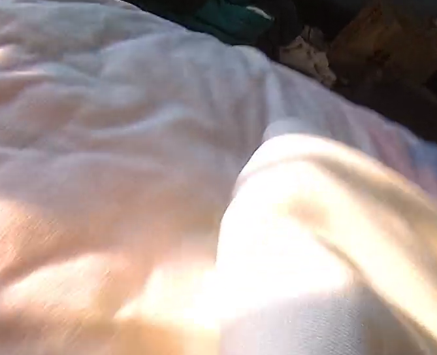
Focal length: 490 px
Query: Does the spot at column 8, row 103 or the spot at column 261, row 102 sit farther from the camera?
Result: the spot at column 261, row 102
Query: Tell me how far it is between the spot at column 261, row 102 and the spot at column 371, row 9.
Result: 1.176 meters
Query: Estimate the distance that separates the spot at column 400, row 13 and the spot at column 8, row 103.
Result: 1.284 meters
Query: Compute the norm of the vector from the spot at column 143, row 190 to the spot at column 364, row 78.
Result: 0.821 meters
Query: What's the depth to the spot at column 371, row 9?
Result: 1.363 meters
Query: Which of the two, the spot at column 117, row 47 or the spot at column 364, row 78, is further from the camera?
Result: the spot at column 364, row 78
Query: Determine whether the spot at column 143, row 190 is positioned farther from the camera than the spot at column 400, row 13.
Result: no
